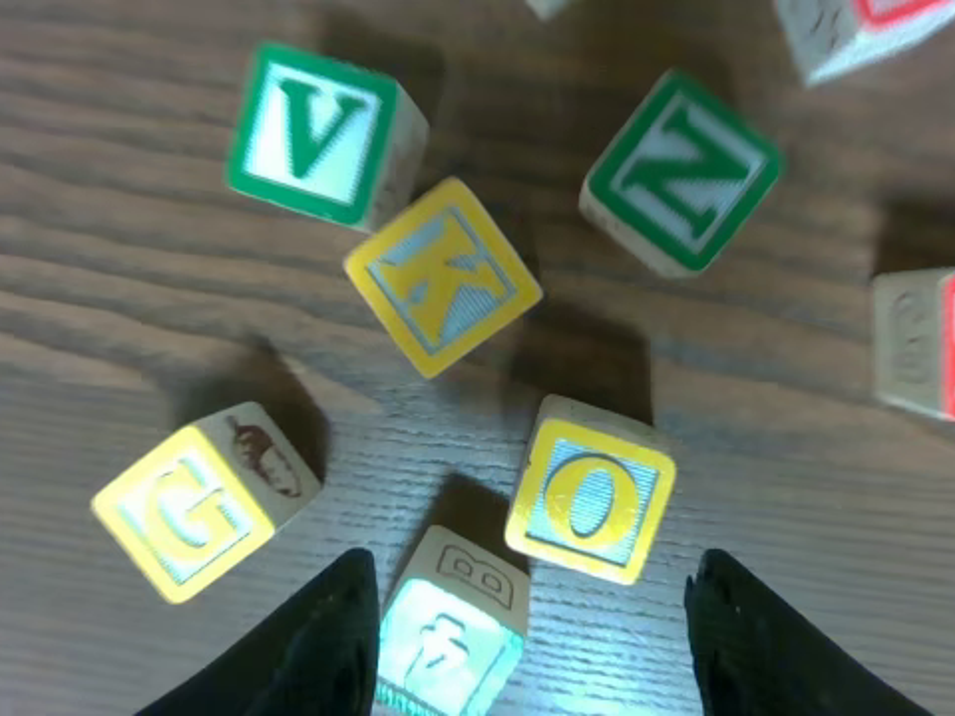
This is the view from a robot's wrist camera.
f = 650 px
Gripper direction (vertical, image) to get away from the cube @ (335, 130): down.
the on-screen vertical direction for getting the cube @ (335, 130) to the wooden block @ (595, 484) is down
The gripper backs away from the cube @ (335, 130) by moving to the right.
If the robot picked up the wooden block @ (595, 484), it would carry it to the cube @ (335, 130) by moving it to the left in the frame.
